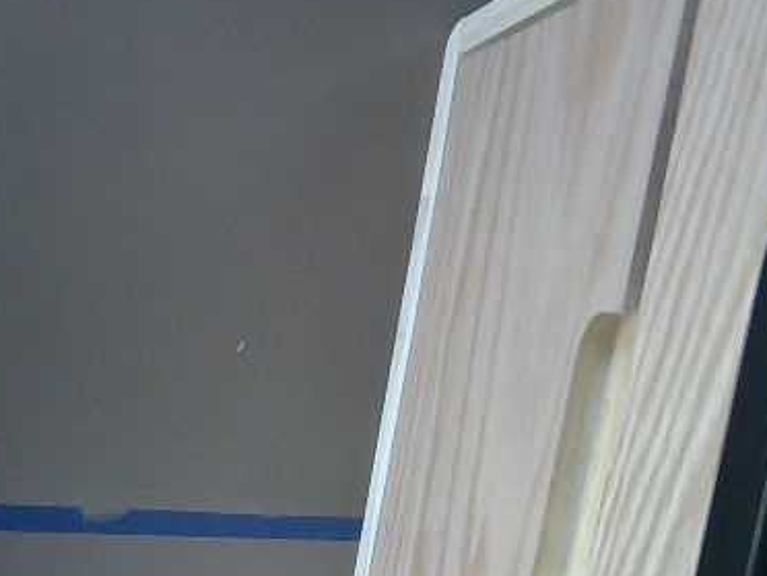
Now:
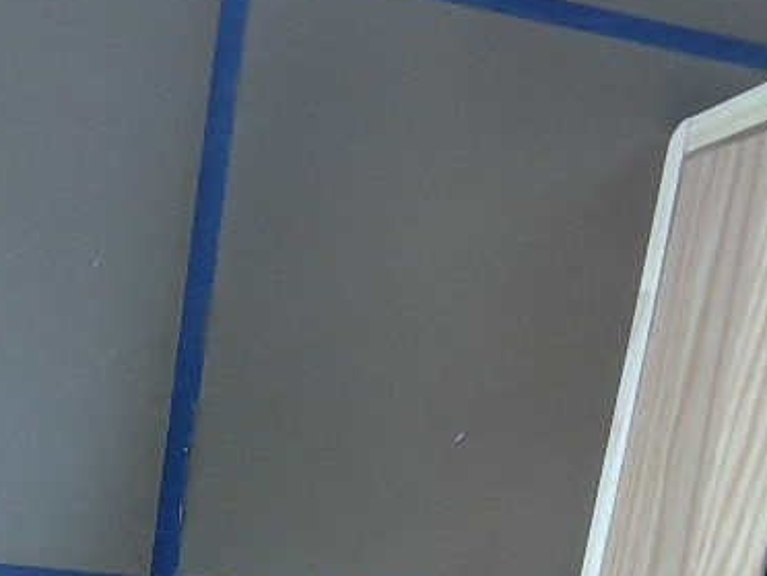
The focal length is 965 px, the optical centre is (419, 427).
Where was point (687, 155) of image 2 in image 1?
[463, 55]
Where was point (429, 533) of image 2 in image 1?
[212, 447]
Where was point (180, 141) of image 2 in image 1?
out of view
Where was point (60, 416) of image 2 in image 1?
out of view
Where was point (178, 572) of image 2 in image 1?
out of view
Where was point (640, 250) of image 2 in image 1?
[419, 155]
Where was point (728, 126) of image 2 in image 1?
[497, 25]
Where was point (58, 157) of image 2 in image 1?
out of view
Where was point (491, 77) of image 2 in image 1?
out of view
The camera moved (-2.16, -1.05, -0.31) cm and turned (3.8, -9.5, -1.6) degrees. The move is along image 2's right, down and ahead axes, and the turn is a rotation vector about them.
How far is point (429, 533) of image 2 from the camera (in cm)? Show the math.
Same point in image 1: (212, 447)
Lens distortion: small
Without the rotation = (212, 447) rotated by (-3.8, 9.5, 1.6) degrees = (373, 507)
Disparity in x = 373 - 429 = -56 px
Pixels from centre = 373 - 419 = -46 px
Depth = (focal length * move right - pixels from centre * move ahead) / disparity = (965 * (-2.16) - (-46) * (-0.31)) / (-56) = (-2084.4 - 14.26) / (-56) = -2098.66 / (-56) = 37.5 cm
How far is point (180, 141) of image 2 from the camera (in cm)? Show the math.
Same point in image 1: out of view, so can't triangulate
Depth ≈ 34.5 cm
